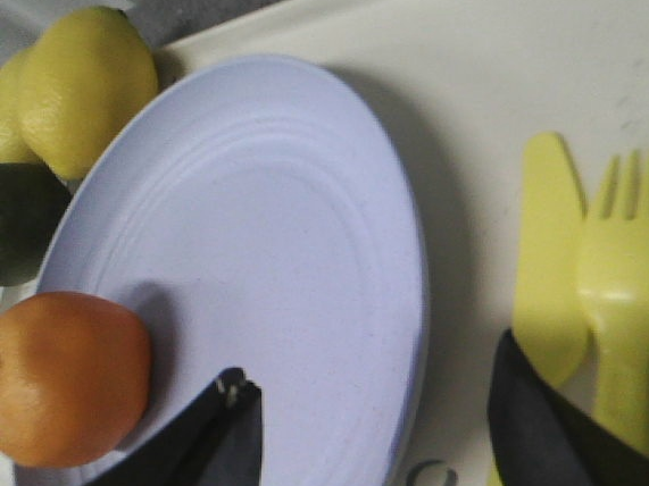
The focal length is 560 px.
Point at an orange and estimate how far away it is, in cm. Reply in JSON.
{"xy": [74, 349], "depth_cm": 21.2}
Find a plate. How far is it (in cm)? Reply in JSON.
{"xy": [246, 216], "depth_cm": 24.8}
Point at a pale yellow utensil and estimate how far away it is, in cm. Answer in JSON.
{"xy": [634, 244], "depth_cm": 14.5}
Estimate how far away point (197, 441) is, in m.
0.08
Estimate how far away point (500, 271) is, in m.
0.17
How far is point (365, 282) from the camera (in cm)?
20.0
